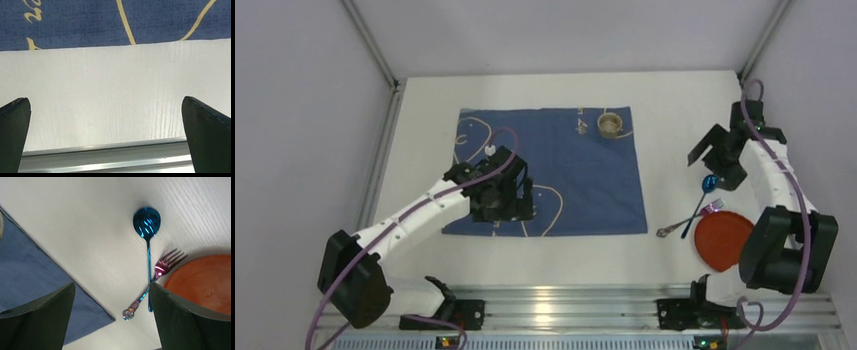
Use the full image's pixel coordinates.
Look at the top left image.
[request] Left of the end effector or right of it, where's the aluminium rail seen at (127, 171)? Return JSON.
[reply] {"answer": "right"}
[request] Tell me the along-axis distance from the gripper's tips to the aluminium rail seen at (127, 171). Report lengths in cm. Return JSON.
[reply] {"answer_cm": 3.2}
